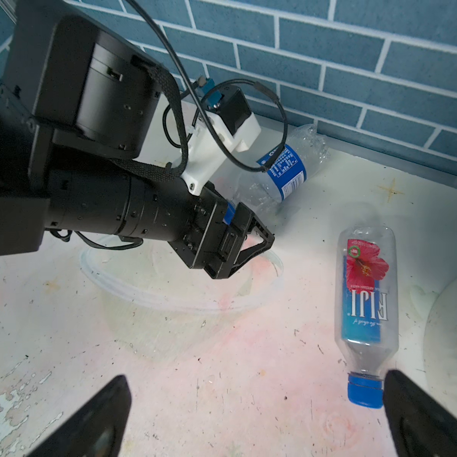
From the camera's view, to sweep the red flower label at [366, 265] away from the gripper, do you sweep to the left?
no

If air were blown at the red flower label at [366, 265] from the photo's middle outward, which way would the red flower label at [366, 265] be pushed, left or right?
right

